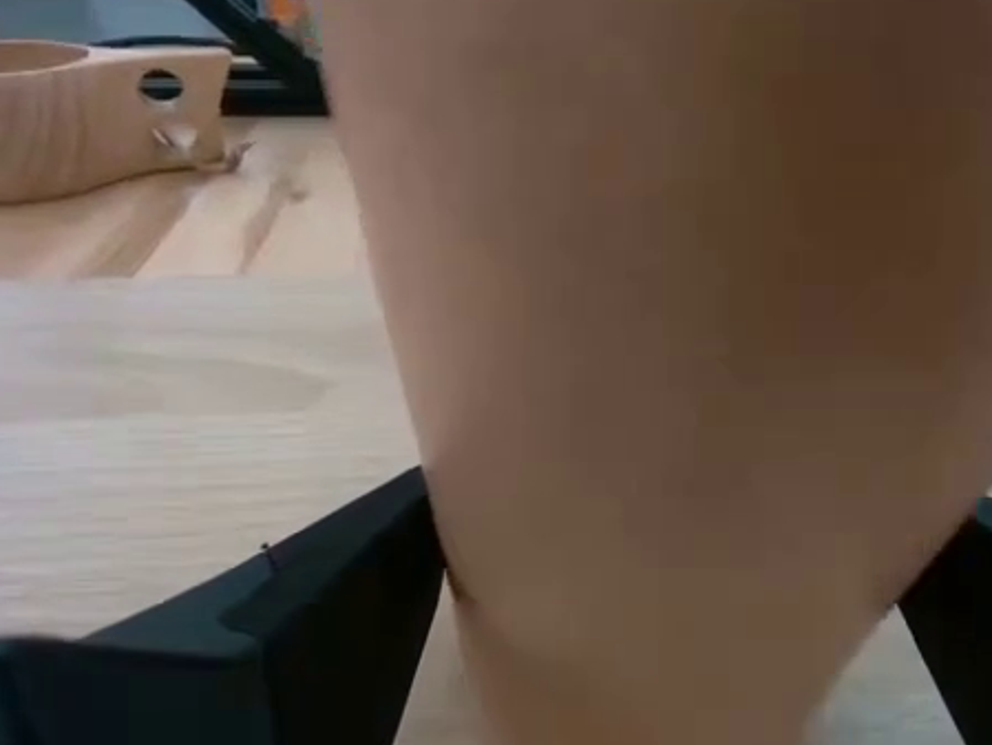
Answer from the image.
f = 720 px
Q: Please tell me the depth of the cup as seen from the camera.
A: around 34.5 centimeters
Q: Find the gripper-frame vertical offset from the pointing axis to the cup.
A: 4.8 centimeters up
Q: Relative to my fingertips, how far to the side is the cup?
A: 28.5 centimeters to the left
